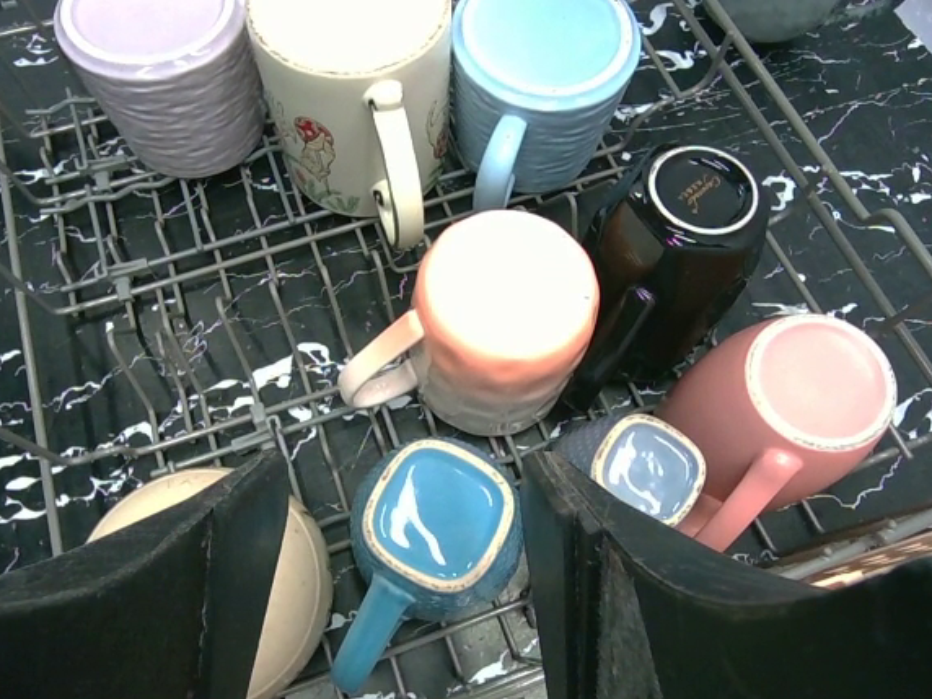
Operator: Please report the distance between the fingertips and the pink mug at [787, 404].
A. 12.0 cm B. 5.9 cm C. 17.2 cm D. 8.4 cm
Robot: C
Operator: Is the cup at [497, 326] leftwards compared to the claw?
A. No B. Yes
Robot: A
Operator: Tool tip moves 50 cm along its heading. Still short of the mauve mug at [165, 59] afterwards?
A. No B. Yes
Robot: A
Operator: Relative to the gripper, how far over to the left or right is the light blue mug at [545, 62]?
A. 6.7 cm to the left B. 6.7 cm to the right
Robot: B
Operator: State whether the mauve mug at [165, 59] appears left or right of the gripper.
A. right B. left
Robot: B
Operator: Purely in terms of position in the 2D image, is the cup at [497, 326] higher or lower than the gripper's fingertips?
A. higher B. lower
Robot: A
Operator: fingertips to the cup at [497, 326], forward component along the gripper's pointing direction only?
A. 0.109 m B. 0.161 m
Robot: A
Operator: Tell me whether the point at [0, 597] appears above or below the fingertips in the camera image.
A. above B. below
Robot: B
